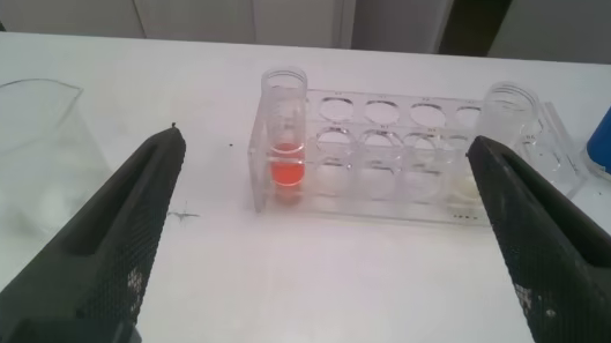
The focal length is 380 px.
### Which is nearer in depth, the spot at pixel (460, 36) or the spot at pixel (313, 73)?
the spot at pixel (313, 73)

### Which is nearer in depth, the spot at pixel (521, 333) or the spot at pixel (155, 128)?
the spot at pixel (521, 333)

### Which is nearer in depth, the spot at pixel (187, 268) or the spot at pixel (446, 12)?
the spot at pixel (187, 268)

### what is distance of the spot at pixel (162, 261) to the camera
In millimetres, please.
287 millimetres

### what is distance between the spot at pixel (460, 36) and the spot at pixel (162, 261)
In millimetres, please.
1895 millimetres

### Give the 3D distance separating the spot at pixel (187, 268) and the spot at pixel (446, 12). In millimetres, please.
971 millimetres

